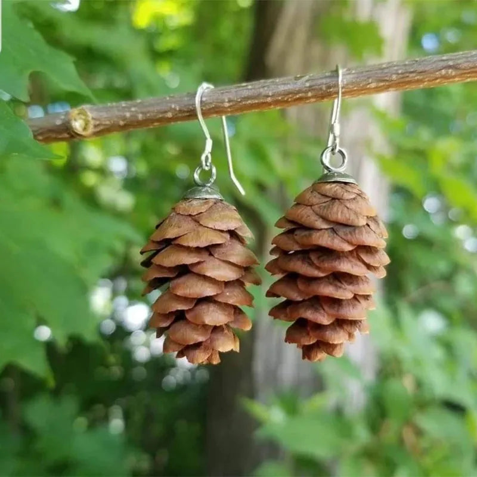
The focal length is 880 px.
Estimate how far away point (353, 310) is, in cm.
12.9
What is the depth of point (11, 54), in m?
0.128
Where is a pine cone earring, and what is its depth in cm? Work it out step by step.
Position in the image: (327, 260)
Endpoints: (318, 360), (339, 69)
Apparent span = sqrt((339 - 318)^2 + (360 - 69)^2) = 292 px
Physical span ≈ 4.3 cm
Distance from the camera = focal length * physical span / apparent span = 880 * 4.3 / 292 = 13.0 cm
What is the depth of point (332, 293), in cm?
12.7
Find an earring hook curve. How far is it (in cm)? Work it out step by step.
Position in the image: (209, 144)
Endpoints: (200, 86), (242, 194)
Apparent span = sqrt((242 - 200)^2 + (194 - 86)^2) = 116 px
Physical span ≈ 1.9 cm
Distance from the camera = focal length * physical span / apparent span = 880 * 1.9 / 116 = 14.4 cm
